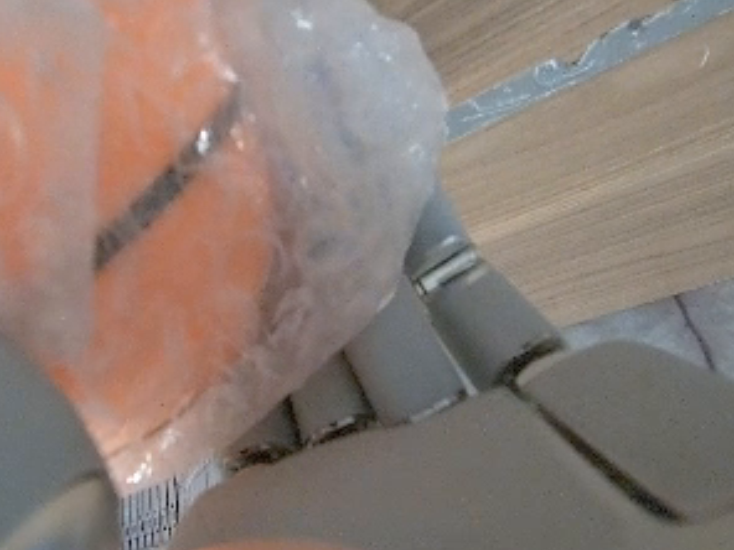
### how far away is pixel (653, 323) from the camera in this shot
I'd estimate 44.2 cm.

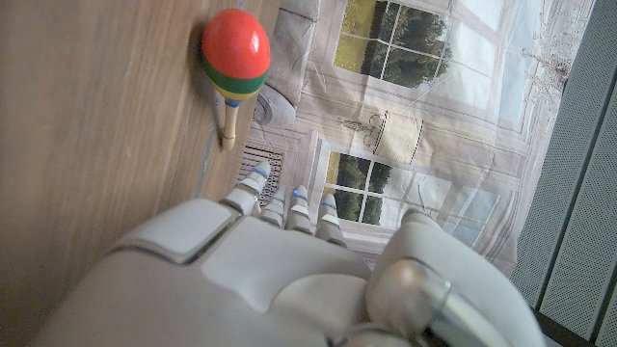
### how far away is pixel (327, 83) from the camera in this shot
I'd estimate 53.1 cm.

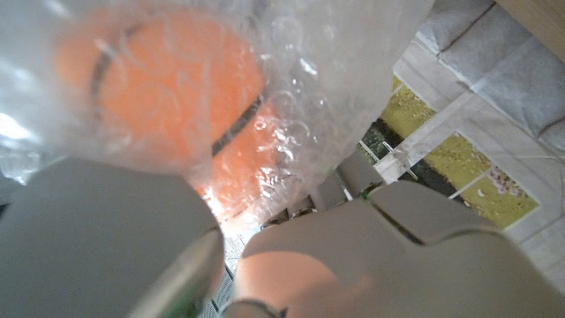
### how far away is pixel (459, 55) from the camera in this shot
I'd estimate 33.7 cm.

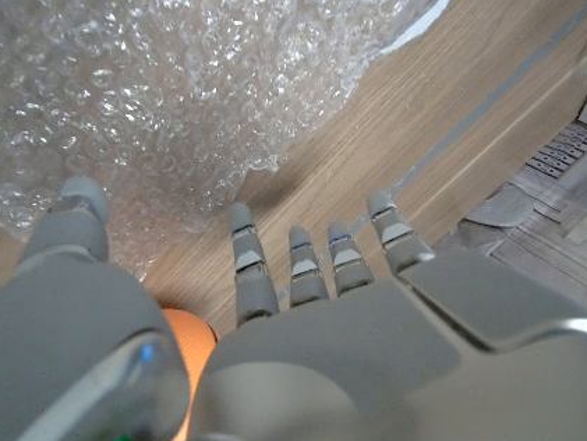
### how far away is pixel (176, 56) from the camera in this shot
I'd estimate 13.9 cm.

